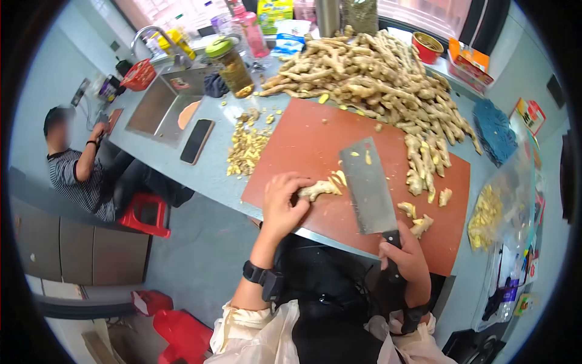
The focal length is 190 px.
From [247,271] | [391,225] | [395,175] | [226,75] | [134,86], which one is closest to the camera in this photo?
[391,225]

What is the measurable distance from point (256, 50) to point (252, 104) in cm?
24.5

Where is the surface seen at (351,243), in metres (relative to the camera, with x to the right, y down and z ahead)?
(0.122, 0.134, 0.348)

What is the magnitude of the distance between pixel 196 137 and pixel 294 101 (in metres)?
0.31

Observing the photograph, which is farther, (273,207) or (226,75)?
(226,75)

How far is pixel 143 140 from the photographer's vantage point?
564mm

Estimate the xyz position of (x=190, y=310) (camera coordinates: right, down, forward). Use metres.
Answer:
(-0.855, 1.120, 1.100)

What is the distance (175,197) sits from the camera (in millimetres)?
1254

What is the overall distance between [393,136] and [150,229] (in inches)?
65.63

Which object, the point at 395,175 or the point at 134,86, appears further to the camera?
the point at 134,86

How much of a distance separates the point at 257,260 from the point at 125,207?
1.26 meters

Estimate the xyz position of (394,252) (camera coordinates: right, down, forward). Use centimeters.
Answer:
(17.3, 12.7, 26.3)

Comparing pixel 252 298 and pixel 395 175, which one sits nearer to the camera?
pixel 252 298

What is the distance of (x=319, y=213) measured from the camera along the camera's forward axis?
0.37 m

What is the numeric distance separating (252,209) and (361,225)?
24.1 cm

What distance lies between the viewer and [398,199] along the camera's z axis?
0.34 metres

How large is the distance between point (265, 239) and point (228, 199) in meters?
0.16

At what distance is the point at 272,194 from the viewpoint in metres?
0.36

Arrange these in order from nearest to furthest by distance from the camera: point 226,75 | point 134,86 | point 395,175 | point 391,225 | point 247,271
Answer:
point 391,225, point 247,271, point 395,175, point 226,75, point 134,86

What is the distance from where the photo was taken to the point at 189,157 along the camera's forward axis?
477 millimetres

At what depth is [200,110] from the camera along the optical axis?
548mm

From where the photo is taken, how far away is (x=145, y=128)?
45.83 inches

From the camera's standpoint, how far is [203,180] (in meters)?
0.47
